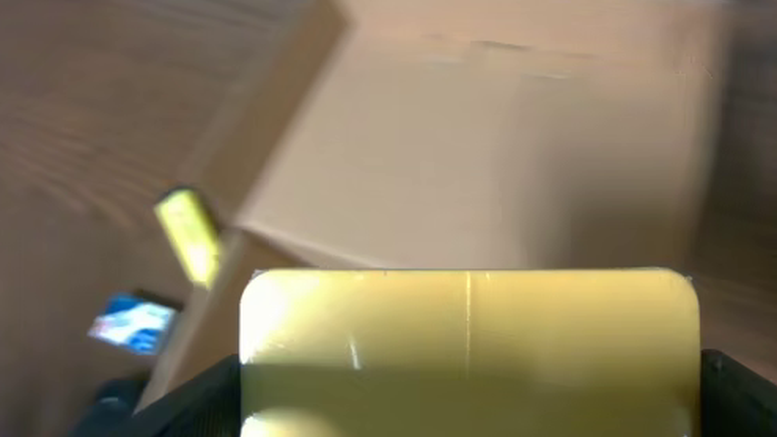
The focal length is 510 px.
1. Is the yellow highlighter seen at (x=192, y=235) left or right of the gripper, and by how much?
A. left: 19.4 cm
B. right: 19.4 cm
A
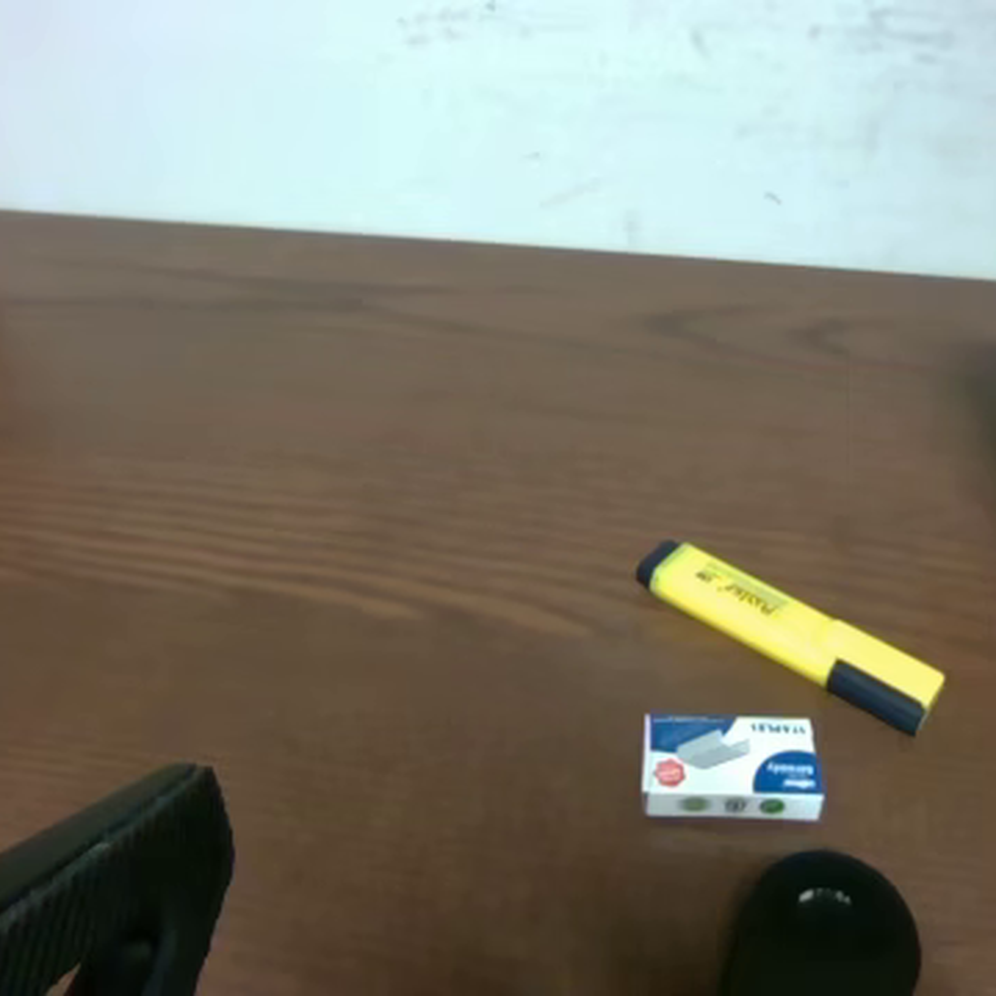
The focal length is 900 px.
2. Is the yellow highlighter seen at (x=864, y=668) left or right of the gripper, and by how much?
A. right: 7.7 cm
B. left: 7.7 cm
A
